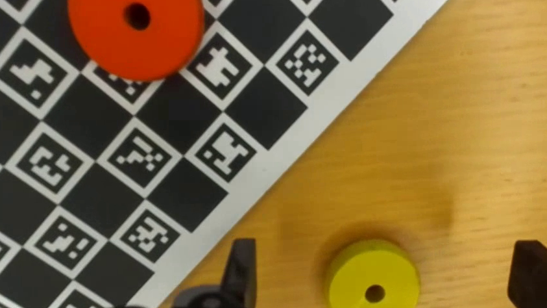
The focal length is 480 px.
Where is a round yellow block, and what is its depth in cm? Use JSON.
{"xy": [372, 286], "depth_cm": 18.3}
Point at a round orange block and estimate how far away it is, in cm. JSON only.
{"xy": [135, 10], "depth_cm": 13.6}
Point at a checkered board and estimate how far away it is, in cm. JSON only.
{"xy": [69, 175], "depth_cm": 15.6}
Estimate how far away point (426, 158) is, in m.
0.17
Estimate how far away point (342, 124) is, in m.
0.17
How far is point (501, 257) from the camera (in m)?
0.19
